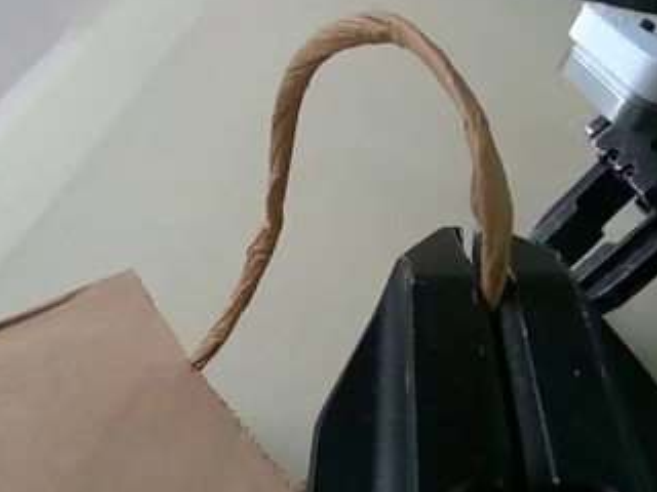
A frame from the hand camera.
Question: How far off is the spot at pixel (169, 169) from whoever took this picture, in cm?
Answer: 37.5

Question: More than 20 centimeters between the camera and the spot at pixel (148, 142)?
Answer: Yes

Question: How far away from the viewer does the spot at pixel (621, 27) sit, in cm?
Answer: 24.0

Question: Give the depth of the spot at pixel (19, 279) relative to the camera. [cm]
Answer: 31.9

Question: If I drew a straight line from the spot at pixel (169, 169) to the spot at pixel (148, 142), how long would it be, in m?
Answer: 0.022

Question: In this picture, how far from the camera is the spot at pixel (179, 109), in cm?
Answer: 40.9

